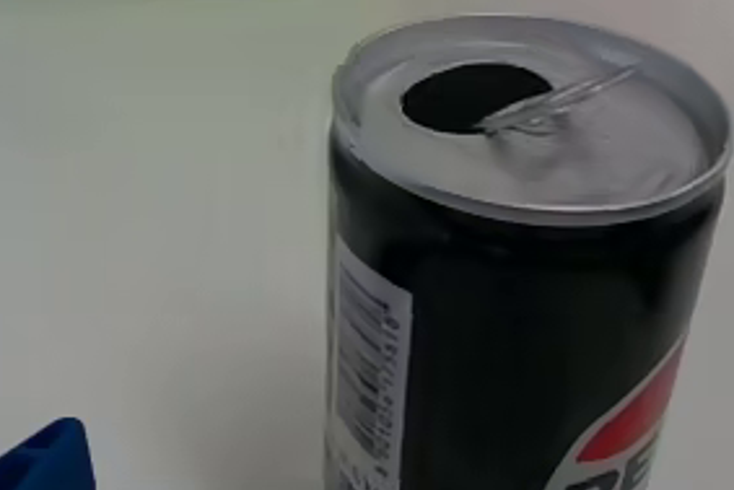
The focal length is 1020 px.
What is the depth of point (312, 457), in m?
0.21
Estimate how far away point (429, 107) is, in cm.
13.4
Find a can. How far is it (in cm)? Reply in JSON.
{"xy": [517, 265], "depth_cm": 11.5}
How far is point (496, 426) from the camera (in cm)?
12.8
